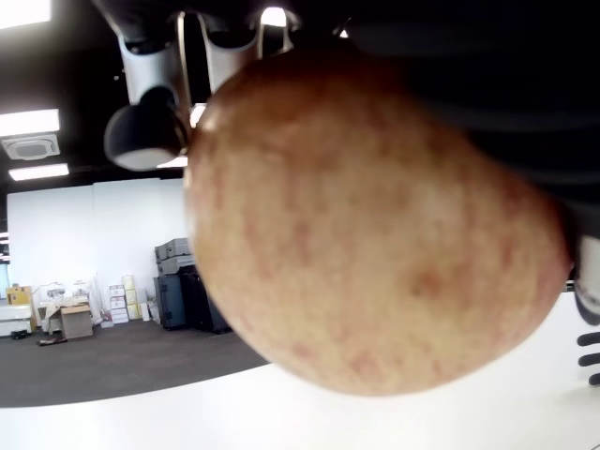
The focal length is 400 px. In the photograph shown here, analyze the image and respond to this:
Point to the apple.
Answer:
(365, 225)

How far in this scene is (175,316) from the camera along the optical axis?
5006mm

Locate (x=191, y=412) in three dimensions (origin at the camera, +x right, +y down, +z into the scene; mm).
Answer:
(-139, 244, 453)

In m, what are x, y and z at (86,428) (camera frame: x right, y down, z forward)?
(-0.272, 0.261, 0.385)

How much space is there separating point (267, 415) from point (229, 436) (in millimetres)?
64

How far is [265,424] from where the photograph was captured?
1.316 ft

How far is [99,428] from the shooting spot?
390mm

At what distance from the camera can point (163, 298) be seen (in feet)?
16.301

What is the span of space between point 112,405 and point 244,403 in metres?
0.206

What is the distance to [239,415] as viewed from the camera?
1.425 ft

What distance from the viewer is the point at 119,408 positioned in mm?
468

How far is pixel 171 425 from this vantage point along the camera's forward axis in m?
0.411

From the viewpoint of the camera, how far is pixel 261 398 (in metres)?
0.487
